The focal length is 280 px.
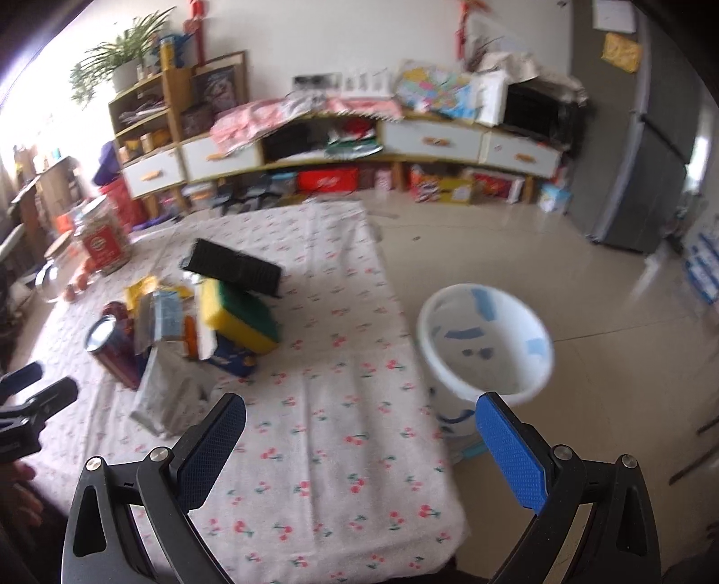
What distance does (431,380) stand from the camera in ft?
1.012

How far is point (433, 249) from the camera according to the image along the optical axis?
0.944 m

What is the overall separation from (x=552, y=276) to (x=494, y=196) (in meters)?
0.629

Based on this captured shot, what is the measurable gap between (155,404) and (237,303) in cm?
13.5

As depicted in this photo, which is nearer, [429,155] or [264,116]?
[264,116]

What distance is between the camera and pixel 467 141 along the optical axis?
1018 millimetres

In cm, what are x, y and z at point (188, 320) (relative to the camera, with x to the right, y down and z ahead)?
(-21.6, 0.4, 29.7)

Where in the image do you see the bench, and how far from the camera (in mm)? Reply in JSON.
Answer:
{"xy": [342, 449], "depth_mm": 222}

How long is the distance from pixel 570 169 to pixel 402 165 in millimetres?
1009

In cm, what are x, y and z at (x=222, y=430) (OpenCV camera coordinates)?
(-5.0, 4.1, 8.4)

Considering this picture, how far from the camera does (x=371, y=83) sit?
968 mm

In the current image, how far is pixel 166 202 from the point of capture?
1152mm

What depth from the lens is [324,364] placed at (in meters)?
0.281

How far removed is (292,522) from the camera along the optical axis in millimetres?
175

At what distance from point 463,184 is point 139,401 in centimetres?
134.9

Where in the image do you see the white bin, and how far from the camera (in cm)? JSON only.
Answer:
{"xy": [485, 346], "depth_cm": 44.0}

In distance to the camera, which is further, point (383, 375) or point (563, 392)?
point (563, 392)

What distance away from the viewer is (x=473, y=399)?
0.268m
